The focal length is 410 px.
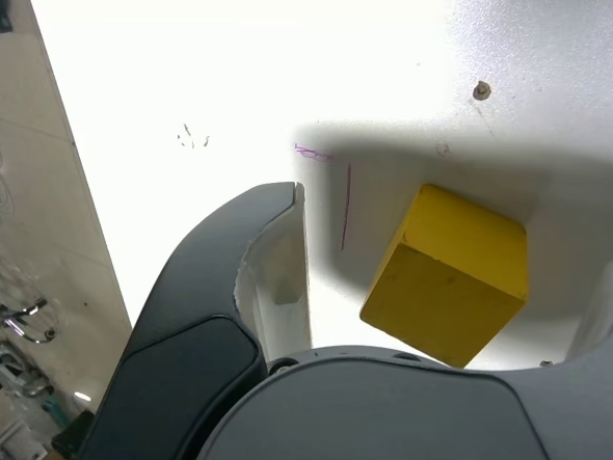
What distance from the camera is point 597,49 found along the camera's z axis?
4.36 inches

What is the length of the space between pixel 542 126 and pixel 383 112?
5.0 cm

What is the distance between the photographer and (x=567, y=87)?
0.388 feet

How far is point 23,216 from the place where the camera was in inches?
73.00

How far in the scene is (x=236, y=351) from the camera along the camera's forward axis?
6.8cm

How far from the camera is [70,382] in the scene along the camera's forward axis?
112.30 inches

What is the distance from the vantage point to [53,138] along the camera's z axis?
1.461 metres

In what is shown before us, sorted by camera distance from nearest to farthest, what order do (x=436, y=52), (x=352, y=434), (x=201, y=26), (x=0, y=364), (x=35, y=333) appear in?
(x=352, y=434) → (x=436, y=52) → (x=201, y=26) → (x=35, y=333) → (x=0, y=364)

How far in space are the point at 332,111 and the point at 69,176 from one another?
168.1 centimetres

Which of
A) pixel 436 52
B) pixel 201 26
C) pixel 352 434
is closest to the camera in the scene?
pixel 352 434

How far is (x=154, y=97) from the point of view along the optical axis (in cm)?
18.3

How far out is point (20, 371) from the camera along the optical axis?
111.90 inches

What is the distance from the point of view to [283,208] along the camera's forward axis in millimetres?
100

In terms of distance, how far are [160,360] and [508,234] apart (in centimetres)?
12.0

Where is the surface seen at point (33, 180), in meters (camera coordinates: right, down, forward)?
(-1.142, -0.209, 1.659)

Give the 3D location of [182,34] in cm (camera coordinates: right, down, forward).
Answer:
(-5.0, -7.8, 15.9)

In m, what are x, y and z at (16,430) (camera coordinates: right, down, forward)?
(-2.658, 1.833, 3.652)

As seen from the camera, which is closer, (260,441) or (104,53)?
(260,441)

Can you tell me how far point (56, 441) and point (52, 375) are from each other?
0.492m

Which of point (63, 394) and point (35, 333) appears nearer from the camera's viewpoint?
point (35, 333)

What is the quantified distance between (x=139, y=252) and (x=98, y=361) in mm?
2577

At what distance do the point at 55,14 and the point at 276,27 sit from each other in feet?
0.371

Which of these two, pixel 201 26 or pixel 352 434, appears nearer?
pixel 352 434
